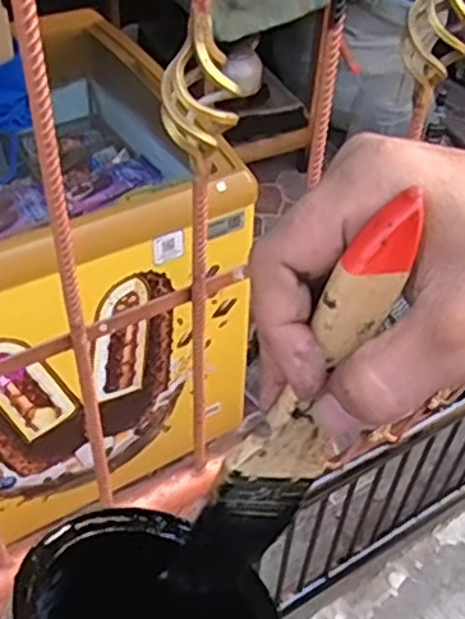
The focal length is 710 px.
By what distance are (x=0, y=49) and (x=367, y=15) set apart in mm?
1433

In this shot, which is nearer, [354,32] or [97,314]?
[97,314]

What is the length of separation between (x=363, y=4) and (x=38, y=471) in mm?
1692

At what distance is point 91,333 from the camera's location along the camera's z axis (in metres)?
0.63

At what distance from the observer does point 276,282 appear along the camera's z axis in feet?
0.67

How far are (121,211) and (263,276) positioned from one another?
1.02 m

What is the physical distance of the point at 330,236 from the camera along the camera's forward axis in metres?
0.20

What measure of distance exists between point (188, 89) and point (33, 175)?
0.95m

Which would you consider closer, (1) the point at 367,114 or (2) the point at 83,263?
(2) the point at 83,263

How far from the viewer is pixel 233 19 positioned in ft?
6.41

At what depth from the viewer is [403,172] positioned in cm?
19.3

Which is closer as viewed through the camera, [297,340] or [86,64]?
[297,340]

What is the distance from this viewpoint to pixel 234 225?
4.042 feet

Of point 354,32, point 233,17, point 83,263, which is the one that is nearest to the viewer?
point 83,263

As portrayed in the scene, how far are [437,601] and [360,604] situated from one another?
186 mm

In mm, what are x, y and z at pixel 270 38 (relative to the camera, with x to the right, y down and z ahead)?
(120, -867, 2244)

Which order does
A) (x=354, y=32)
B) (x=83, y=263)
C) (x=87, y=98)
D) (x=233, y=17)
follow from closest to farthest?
(x=83, y=263) < (x=87, y=98) < (x=233, y=17) < (x=354, y=32)

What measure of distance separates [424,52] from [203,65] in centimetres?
21.6

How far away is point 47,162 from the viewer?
1.604 ft

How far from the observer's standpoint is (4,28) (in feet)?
3.70

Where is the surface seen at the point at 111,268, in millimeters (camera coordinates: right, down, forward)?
(-201, -69, 1196)

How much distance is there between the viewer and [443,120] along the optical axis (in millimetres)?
2605

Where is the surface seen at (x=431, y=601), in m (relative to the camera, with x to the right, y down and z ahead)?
(0.445, 0.654, 1.607)
